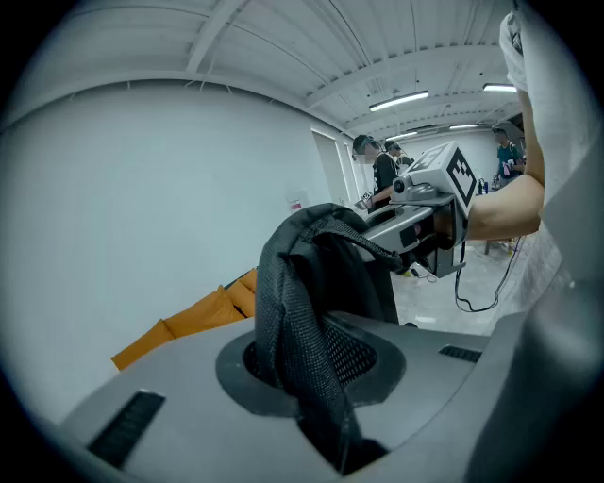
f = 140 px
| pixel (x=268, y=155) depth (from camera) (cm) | 157.1 |
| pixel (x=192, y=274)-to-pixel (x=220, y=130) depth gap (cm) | 15.7 |
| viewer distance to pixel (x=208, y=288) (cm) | 102.7 |
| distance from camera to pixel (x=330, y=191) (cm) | 283.0 |
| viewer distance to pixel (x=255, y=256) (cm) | 140.2 |
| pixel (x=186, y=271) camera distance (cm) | 91.0 |
